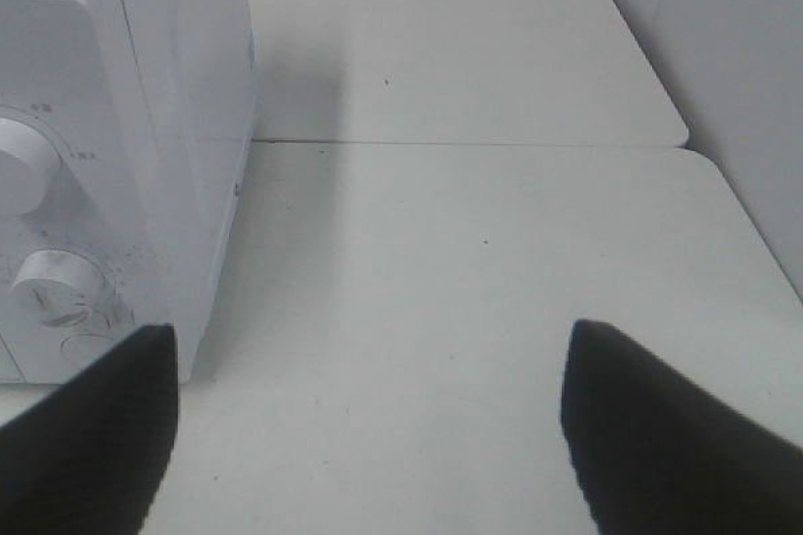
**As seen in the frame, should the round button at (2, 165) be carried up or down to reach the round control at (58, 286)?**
down

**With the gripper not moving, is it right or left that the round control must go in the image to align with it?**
right

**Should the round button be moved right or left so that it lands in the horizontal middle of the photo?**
right

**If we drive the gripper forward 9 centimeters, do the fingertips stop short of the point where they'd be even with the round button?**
Yes

